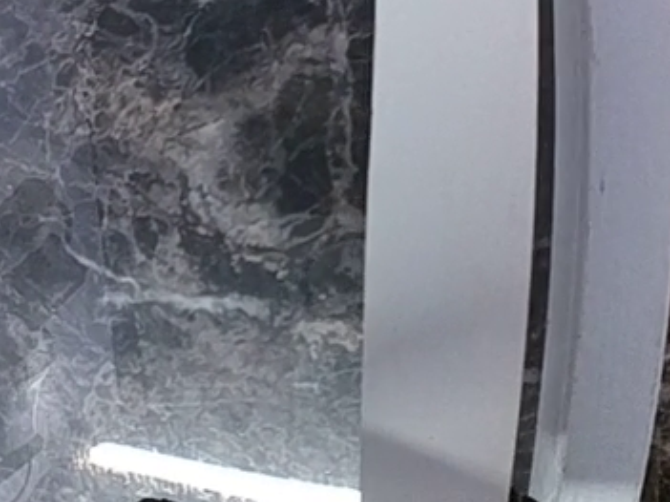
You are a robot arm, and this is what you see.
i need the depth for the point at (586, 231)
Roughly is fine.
The camera is 0.11 m from the point at (586, 231).

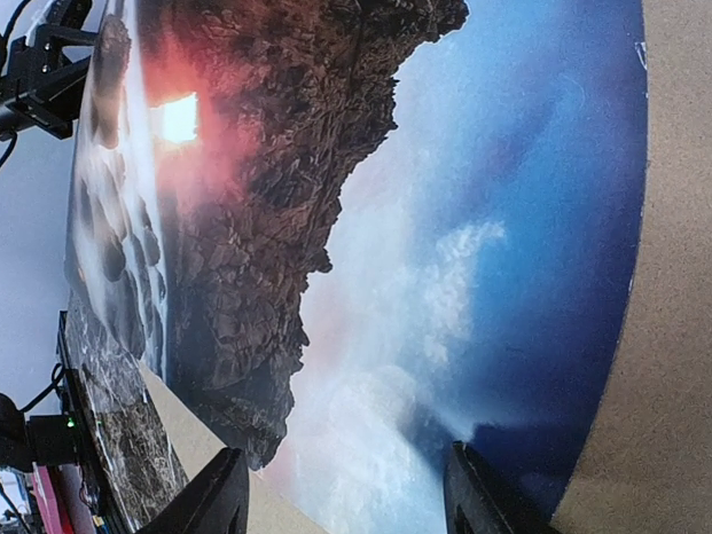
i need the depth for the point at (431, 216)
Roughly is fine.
The camera is 0.11 m from the point at (431, 216).

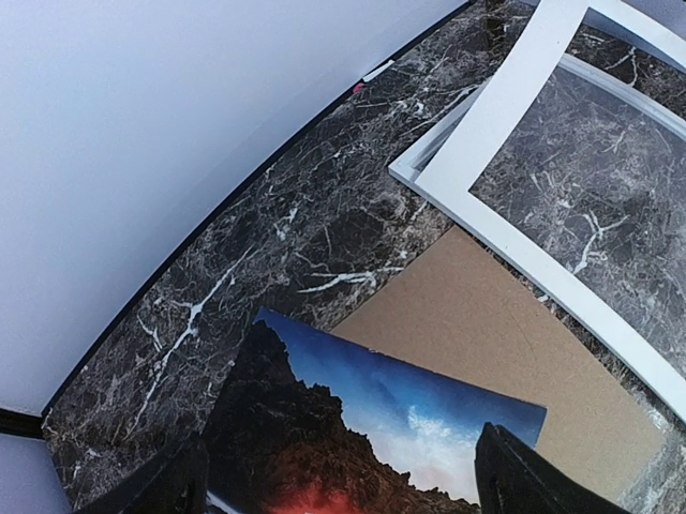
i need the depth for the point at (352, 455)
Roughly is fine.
The camera is 0.29 m from the point at (352, 455).

